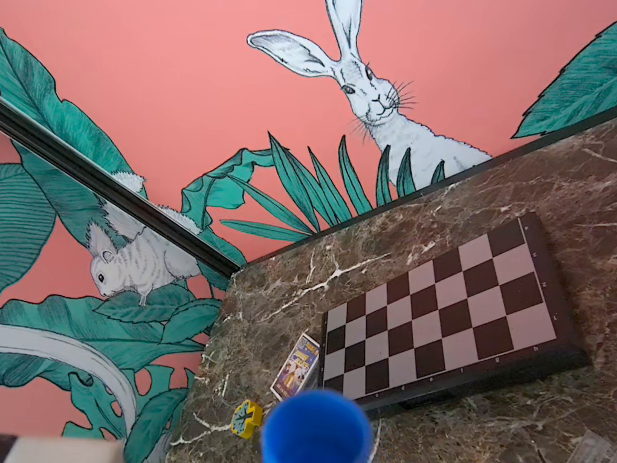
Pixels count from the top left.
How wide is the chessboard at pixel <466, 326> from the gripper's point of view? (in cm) 14.4
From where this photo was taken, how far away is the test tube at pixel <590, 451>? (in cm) 29.0
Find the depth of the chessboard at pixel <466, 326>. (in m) 0.388
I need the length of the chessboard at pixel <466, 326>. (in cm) 27.0
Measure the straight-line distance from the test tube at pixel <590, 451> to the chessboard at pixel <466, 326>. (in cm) 13.1
